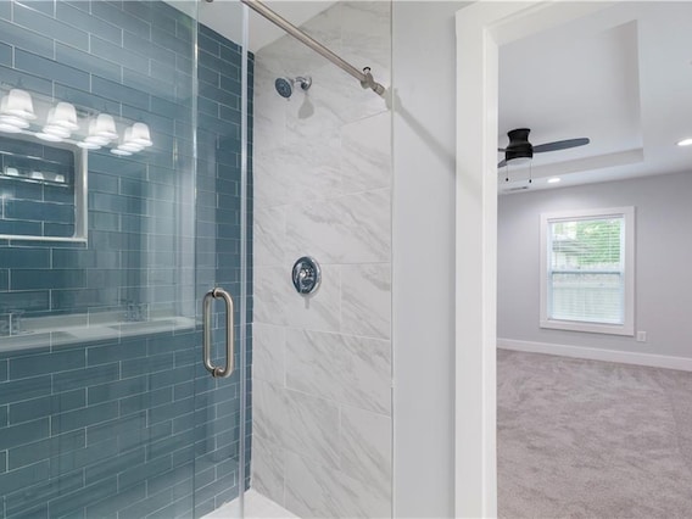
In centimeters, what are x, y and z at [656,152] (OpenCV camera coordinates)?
(329, -113, 414)

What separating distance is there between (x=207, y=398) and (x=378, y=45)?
1946 mm

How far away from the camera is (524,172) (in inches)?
206

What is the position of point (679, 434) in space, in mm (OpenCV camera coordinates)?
(2662, 1400, 3121)

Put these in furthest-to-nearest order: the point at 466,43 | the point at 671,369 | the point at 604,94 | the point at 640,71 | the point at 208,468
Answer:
the point at 671,369, the point at 604,94, the point at 640,71, the point at 208,468, the point at 466,43

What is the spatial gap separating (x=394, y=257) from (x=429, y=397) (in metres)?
0.59

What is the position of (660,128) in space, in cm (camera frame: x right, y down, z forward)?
(273, -114, 338)

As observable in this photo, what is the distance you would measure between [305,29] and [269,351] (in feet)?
5.85

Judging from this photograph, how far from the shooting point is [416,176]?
1.56 meters

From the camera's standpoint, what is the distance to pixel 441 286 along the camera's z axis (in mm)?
1484

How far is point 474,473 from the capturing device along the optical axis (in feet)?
4.49

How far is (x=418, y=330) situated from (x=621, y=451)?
239cm

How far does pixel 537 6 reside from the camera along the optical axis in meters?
1.24

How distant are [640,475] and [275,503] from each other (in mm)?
2306

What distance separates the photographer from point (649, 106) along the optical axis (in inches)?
114

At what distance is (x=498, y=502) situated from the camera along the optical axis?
218 centimetres

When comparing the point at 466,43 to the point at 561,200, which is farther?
the point at 561,200

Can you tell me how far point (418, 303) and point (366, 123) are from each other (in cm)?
85

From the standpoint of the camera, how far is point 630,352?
5.32 m

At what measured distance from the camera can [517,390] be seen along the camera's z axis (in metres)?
4.18

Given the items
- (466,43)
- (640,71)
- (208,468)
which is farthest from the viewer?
(640,71)

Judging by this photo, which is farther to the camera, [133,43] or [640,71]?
[640,71]
